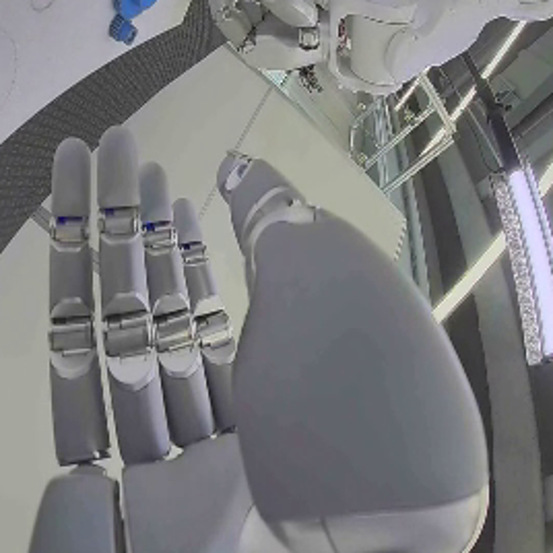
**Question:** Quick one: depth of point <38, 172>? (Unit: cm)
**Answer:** ~21.6 cm.

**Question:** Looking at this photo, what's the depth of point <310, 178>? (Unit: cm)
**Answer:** ~138.8 cm.

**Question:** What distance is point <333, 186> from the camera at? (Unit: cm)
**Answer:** ~142.0 cm.

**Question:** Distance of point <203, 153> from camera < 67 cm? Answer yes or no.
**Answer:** No.

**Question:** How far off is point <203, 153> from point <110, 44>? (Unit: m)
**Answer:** ~1.074 m.

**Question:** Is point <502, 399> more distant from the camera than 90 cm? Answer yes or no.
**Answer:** Yes.

